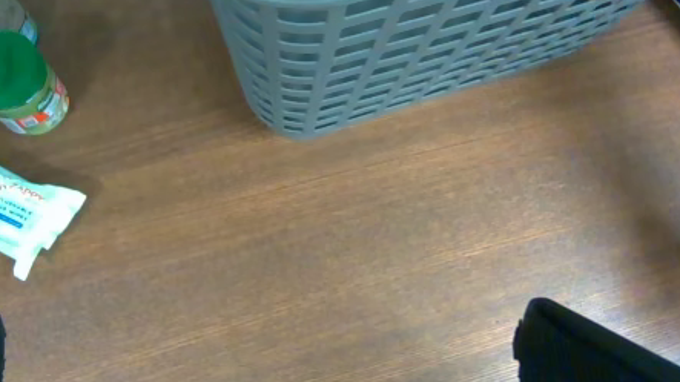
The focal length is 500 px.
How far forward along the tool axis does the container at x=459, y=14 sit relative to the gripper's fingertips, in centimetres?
Along the gripper's pointing direction, the container at x=459, y=14 lies ahead of the fingertips by 24.5 cm.
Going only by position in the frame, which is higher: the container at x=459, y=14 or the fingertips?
The container at x=459, y=14 is higher in the frame.
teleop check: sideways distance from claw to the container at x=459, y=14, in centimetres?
The left/right displacement of the container at x=459, y=14 relative to the tool tip is 11.3 cm to the right.
